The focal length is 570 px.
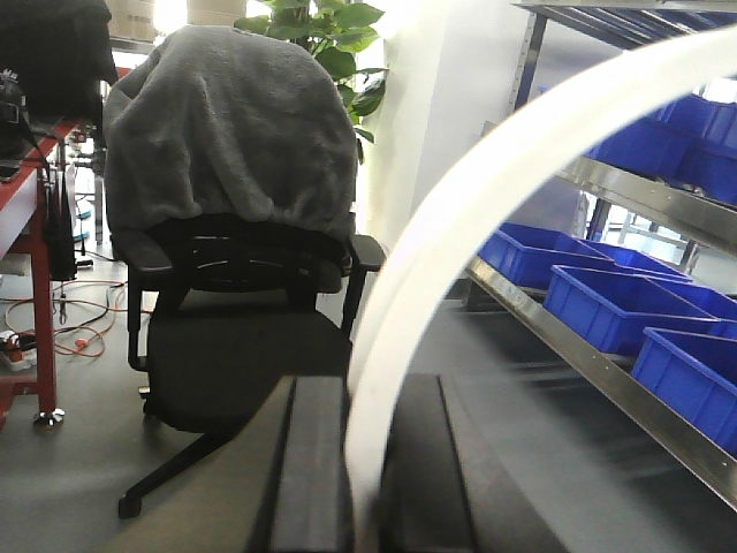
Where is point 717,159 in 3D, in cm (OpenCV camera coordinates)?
(111.9, -27.9, 189.3)

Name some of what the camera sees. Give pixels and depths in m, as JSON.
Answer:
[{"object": "steel shelf", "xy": [576, 347], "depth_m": 1.824}]

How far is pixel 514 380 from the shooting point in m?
2.203

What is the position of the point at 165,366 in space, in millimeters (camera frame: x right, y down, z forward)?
(-402, 247, 1276)

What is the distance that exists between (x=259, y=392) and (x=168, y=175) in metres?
0.550

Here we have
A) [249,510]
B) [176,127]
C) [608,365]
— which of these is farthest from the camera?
[608,365]

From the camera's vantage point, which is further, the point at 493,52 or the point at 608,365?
the point at 493,52

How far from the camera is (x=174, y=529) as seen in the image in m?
0.067

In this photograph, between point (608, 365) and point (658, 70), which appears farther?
point (608, 365)

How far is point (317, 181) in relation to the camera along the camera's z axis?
154.7 centimetres

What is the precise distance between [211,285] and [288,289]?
0.208 metres

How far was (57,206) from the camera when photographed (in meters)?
1.449

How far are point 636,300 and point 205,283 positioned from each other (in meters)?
1.440

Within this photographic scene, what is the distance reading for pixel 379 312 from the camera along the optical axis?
3.62 inches

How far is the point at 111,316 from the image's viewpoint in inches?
86.81

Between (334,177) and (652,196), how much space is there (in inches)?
32.04

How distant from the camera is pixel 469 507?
0.243 ft

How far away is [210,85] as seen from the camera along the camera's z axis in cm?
141.5
